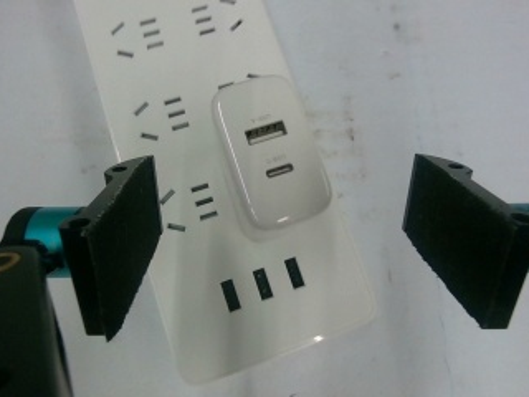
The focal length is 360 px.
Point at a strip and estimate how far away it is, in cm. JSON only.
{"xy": [235, 273], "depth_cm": 14.9}
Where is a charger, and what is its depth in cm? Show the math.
Pixel: (273, 162)
Endpoints: (248, 82), (295, 223)
Apparent size = sqrt((295 - 248)**2 + (223 - 82)**2) = 149 px
Physical size ~ 4.7 cm
Depth = focal length * physical size / apparent size = 360 * 4.7 / 149 = 11.4 cm
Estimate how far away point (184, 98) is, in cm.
16.3
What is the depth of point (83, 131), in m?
0.186
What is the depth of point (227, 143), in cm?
11.0
